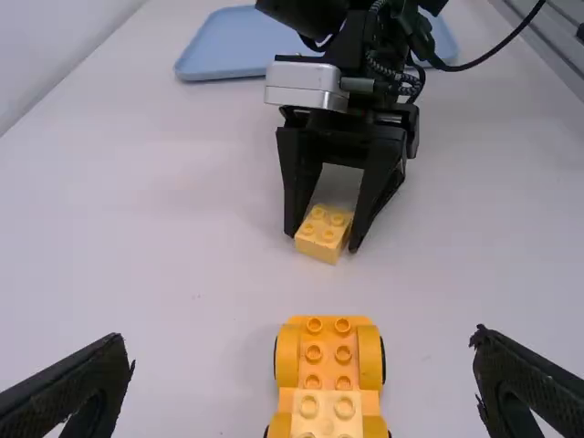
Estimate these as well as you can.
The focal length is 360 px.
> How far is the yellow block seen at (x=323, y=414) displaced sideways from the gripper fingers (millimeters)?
Just about 10 millimeters right.
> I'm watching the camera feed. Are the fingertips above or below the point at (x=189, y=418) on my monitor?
In the photo, the fingertips are above the point at (x=189, y=418).
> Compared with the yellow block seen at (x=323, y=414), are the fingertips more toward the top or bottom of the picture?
The fingertips are nearer the top of the picture than the yellow block seen at (x=323, y=414).
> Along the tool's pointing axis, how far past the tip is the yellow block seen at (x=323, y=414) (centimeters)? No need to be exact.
4 centimeters forward.
